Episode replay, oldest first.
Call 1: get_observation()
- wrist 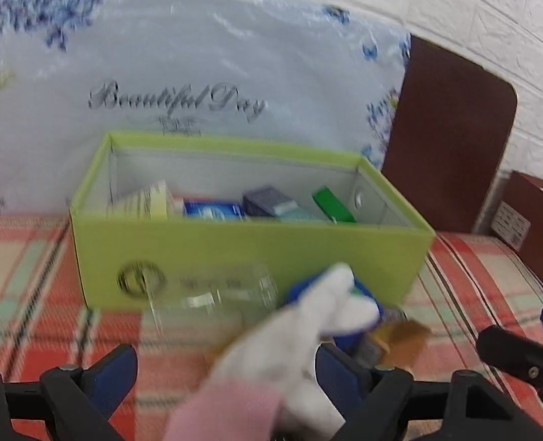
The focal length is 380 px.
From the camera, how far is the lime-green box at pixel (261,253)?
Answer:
26.1 cm.
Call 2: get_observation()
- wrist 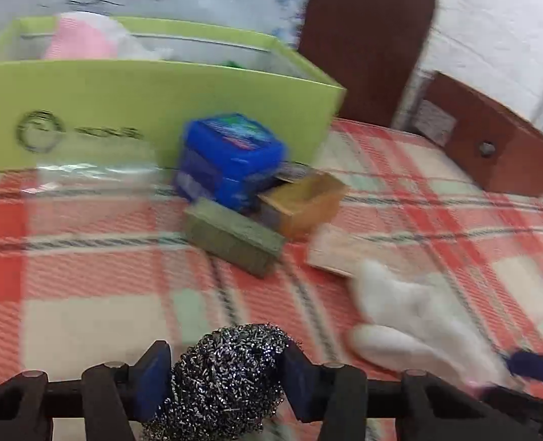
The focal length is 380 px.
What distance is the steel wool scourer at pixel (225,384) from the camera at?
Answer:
12.0 cm.
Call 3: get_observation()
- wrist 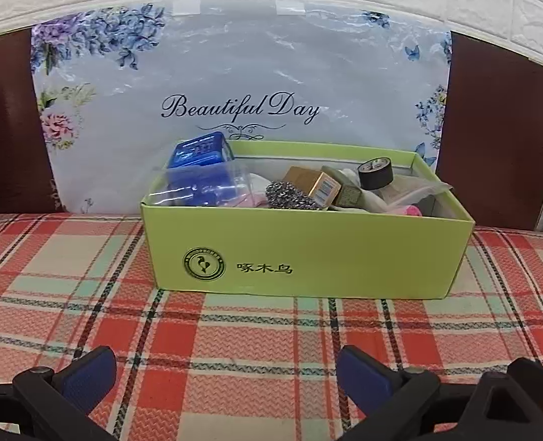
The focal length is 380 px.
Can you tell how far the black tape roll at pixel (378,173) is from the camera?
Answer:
35.4 cm.
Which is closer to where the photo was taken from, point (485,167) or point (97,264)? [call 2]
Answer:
Point (97,264).
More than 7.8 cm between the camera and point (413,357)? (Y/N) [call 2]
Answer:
Y.
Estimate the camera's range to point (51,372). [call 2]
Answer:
14.1 cm.
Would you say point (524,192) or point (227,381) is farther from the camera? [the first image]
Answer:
Point (524,192).
